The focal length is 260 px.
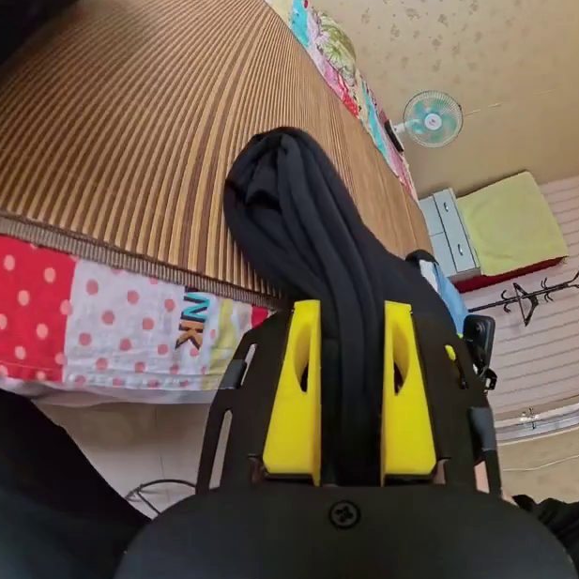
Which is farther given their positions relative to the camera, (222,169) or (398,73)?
(398,73)

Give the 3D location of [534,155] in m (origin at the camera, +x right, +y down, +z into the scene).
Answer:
(2.509, -1.569, 1.805)

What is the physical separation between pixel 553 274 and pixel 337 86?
294.7 centimetres

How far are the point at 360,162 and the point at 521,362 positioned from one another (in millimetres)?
2827

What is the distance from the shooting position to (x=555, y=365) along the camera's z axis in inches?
69.52

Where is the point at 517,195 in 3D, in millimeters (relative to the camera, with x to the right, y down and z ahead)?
(2420, -1122, 2067)

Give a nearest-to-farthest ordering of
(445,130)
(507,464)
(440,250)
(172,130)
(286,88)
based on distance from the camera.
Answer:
(172,130) < (286,88) < (507,464) < (445,130) < (440,250)

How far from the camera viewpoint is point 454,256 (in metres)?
2.33

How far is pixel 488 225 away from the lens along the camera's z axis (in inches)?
89.79

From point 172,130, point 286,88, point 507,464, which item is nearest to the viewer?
point 172,130

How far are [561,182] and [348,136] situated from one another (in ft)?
10.85

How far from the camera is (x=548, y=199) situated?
2.02m

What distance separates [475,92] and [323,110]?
1874mm

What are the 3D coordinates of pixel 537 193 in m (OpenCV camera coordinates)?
(2.596, -1.144, 1.907)

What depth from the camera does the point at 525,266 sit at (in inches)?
78.21

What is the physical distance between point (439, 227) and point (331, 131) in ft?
7.52

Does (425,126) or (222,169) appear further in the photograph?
(425,126)

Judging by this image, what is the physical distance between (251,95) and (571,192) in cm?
374.1

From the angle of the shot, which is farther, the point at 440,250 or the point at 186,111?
the point at 440,250

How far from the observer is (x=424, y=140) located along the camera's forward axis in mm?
1611

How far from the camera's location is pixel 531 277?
209.8 cm

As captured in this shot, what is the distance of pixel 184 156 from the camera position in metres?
0.30

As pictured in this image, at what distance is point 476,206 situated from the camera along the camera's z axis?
2.39 metres
